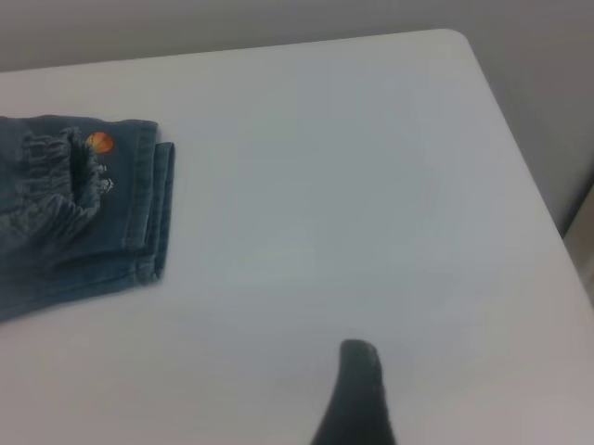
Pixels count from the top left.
| pixel x=35, y=381 distance from viewpoint (centimetres) | 45.5 |
| pixel x=426, y=91 depth value (centimetres) | 66.7 |
| how much farther pixel x=216, y=102 is than pixel x=66, y=288 (centimetres) | 17.0 |
| pixel x=238, y=232 compared to pixel x=510, y=329, nearer | pixel x=510, y=329 |
| distance between pixel x=176, y=343 and pixel x=35, y=381 (centimetres) | 11.3 |
| pixel x=176, y=343 observed depth (centimetres) | 47.2 |
